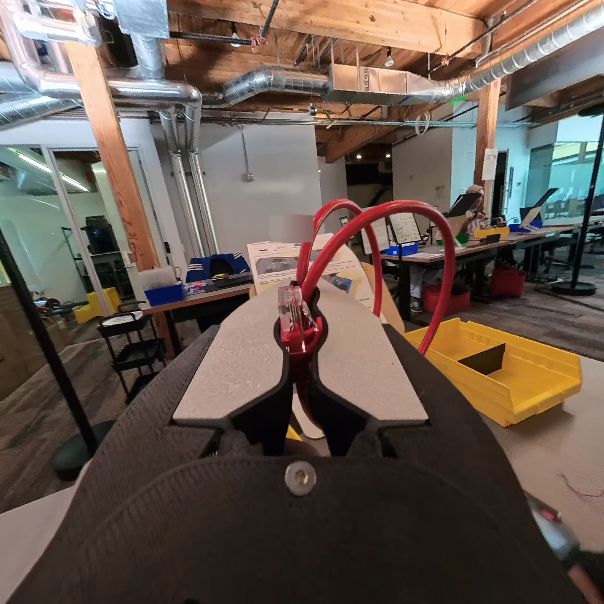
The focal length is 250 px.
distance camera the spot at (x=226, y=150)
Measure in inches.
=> 163.4 in from the camera.
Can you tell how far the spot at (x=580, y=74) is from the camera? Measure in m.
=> Somewhere near 2.953 m.
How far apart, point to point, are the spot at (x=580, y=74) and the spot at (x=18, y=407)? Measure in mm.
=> ~6703 mm
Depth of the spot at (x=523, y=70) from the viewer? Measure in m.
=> About 3.467 m from the camera.
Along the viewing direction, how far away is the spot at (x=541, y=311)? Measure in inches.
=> Estimated at 103.1 in.
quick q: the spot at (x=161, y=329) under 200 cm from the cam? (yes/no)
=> no
